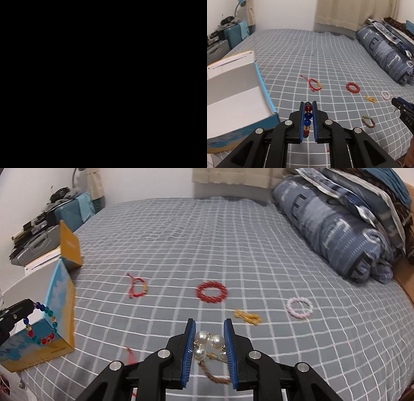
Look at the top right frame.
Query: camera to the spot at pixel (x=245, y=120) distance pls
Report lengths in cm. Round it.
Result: Approx. 24 cm
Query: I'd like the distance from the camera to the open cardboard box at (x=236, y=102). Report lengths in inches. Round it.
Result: Approx. 11 in
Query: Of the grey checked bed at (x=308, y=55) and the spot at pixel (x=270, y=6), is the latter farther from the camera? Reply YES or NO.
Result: YES
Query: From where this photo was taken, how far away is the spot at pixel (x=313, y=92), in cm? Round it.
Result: Approx. 38 cm
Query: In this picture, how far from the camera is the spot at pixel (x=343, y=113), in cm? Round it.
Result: Approx. 32 cm
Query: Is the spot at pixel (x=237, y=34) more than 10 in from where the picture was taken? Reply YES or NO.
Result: YES
